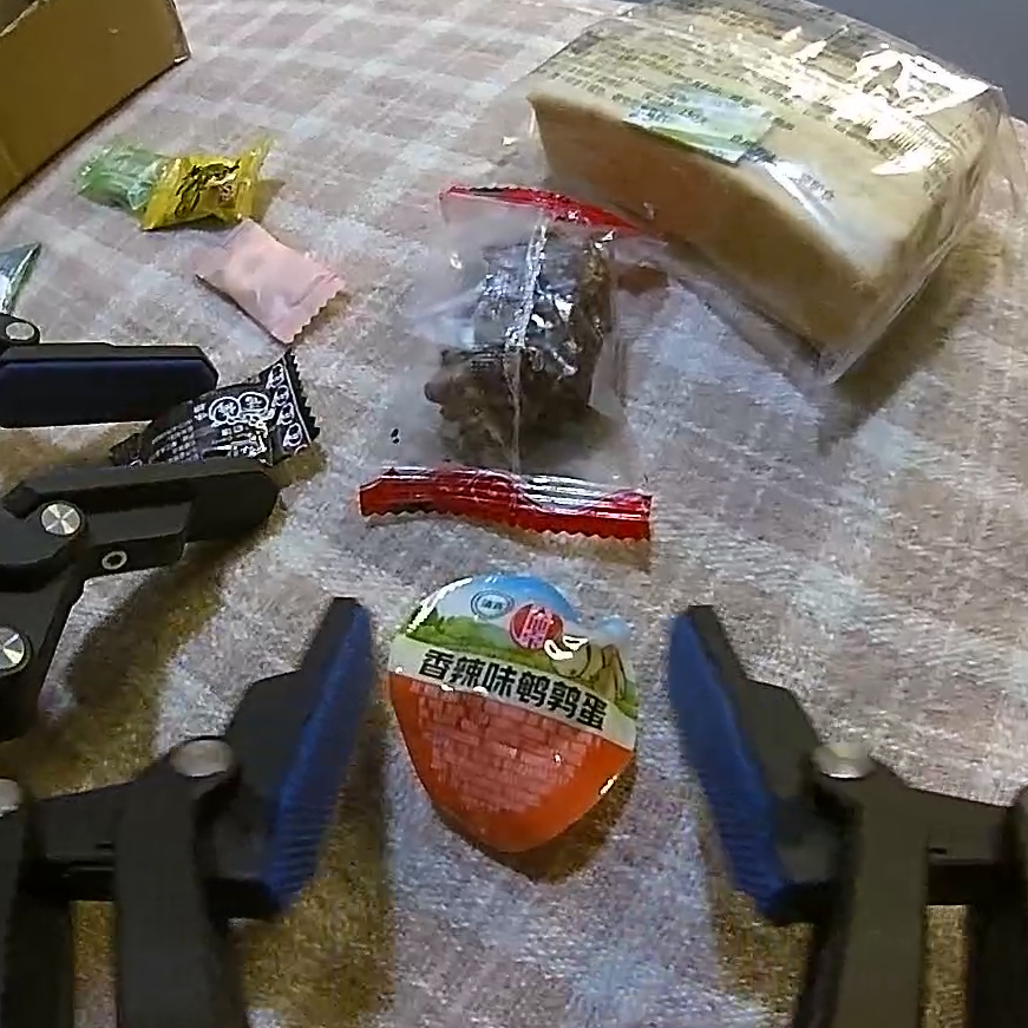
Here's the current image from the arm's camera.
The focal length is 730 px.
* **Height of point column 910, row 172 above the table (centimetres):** 3.5
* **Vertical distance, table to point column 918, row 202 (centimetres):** 3.3
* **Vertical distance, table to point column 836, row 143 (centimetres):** 3.5
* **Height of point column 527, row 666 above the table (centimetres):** 1.7
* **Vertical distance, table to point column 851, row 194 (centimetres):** 3.2
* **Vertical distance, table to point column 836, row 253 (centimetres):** 2.8
